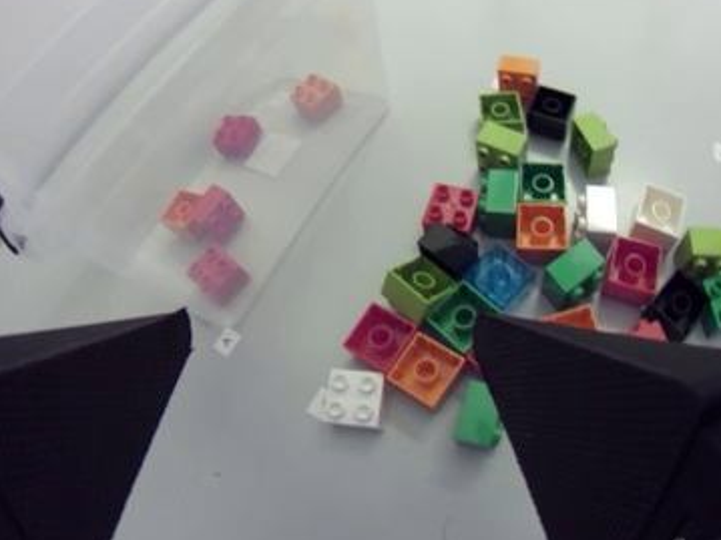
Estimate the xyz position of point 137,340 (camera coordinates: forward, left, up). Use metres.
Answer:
(0.074, 0.039, -0.014)

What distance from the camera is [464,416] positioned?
0.217 metres

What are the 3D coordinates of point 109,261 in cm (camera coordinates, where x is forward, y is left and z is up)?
(18.8, 11.6, 0.1)

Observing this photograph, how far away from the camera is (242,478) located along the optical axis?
259 millimetres

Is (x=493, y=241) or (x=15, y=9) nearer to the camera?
(x=493, y=241)

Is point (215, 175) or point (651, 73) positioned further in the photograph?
point (651, 73)

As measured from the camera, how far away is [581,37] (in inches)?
13.56

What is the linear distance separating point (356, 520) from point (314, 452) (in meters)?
0.049

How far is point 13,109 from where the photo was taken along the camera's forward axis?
0.765 ft

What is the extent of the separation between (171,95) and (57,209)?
0.217 ft

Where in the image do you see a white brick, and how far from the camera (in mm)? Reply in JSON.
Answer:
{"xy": [350, 402], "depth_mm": 247}

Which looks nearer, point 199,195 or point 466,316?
point 199,195

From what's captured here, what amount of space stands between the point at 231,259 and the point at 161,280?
0.054 m

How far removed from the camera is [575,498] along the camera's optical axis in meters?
0.066

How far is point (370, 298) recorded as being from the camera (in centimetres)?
29.3

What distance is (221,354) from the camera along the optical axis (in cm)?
30.2

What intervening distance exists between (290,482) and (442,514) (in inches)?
3.58

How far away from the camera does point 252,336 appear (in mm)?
303
